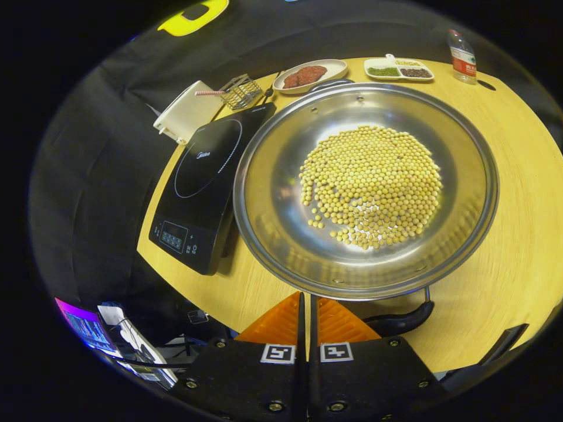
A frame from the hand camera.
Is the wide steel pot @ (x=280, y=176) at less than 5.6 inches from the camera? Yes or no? No.
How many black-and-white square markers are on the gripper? Two
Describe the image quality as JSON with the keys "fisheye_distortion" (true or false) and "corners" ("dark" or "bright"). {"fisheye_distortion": true, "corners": "dark"}
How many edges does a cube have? 12 edges
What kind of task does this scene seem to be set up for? Cooking or preparing food
